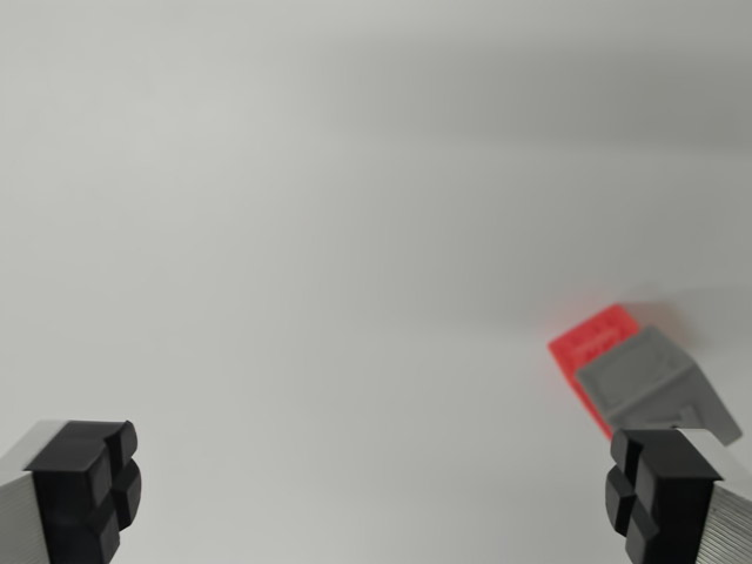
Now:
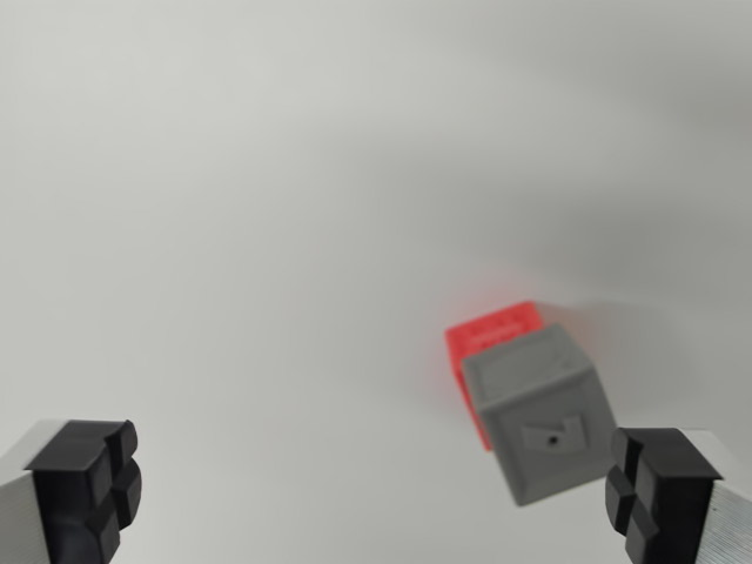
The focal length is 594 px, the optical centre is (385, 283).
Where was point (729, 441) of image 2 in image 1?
out of view
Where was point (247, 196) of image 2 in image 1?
[358, 273]
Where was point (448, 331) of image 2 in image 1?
[551, 344]
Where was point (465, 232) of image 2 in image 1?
[548, 259]
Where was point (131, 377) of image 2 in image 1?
[292, 439]
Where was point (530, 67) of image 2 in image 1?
[575, 113]
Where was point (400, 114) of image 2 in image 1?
[472, 178]
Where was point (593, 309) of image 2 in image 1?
[676, 298]
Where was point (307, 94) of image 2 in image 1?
[391, 181]
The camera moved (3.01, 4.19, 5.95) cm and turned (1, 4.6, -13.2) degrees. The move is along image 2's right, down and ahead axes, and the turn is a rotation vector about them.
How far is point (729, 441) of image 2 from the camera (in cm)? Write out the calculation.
Same point in image 1: out of view, so can't triangulate
Estimated depth: about 38.0 cm
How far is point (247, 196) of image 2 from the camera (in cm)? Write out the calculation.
Same point in image 1: (358, 273)
Lens distortion: small
Corrected for the turn = (358, 273) rotated by (-1, -4.6, 13.2) degrees = (312, 272)
Parallax in y = 272 - 196 = 76 px
Pixels from centre = 272 - 283 = -11 px
Depth = (focal length * move down - pixels from centre * move ahead) / parallax = (594 * 4.19 - (-11) * 5.95) / 76 = (2488.86 - (-65.45)) / 76 = 2554.31 / 76 = 33.6 cm
